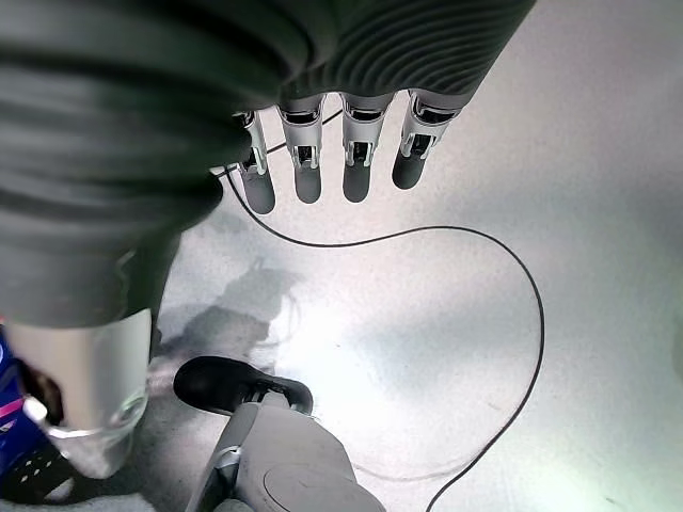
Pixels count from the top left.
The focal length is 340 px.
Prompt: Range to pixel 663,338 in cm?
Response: Close to 60.1cm.

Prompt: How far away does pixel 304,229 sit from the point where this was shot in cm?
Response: 58.1cm, roughly.

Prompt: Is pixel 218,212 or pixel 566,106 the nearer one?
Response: Pixel 218,212 is the nearer one.

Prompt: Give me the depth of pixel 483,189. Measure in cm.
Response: Close to 62.0cm.

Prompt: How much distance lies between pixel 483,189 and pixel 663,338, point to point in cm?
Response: The distance is about 41.7cm.

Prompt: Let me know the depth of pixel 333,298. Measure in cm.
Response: Somewhere near 56.4cm.

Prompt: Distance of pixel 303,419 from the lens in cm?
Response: Around 28.3cm.

